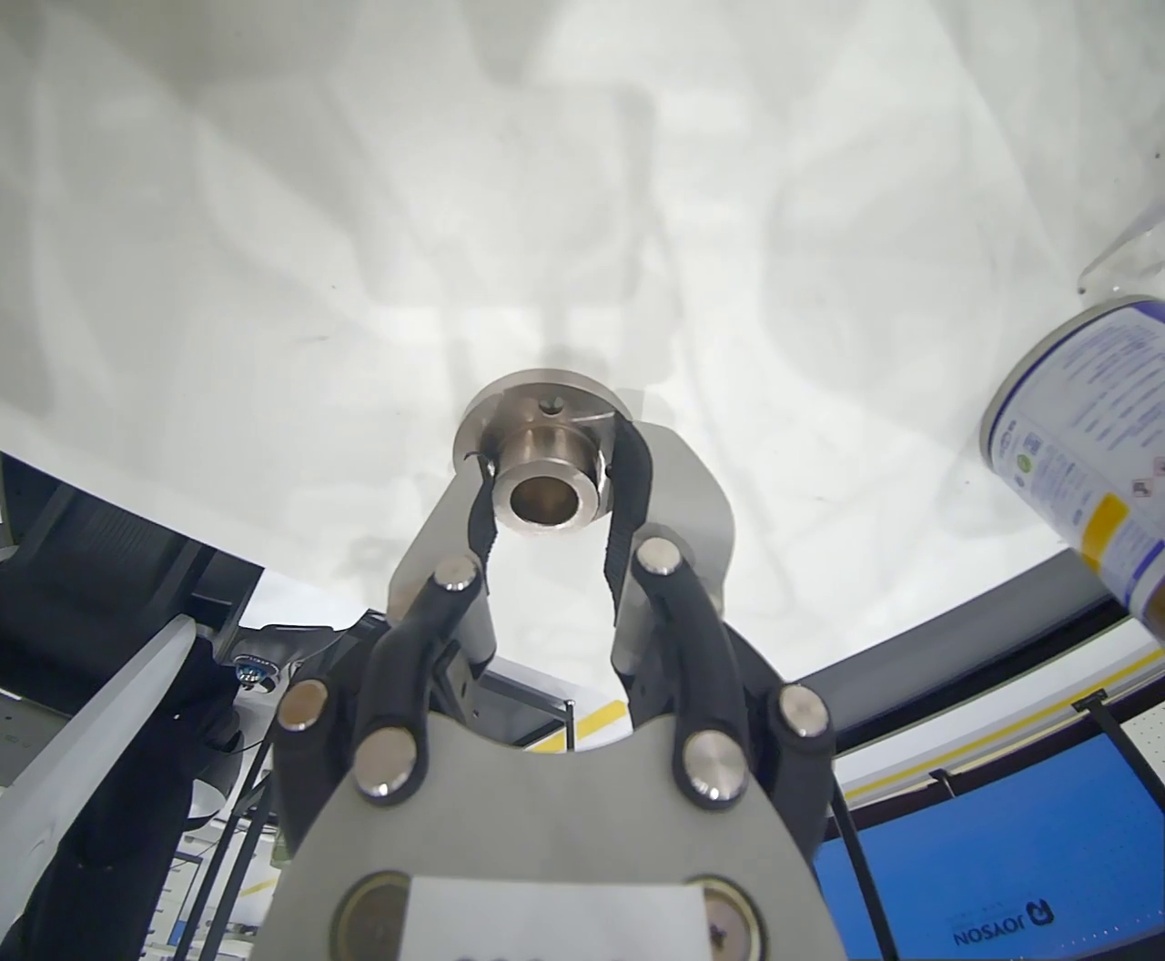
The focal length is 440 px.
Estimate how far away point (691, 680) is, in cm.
6.7
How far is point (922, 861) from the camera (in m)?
1.678
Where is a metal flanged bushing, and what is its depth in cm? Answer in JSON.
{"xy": [543, 429], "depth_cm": 11.9}
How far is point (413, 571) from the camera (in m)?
0.092
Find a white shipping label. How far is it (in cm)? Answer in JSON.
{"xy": [455, 919], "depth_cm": 4.3}
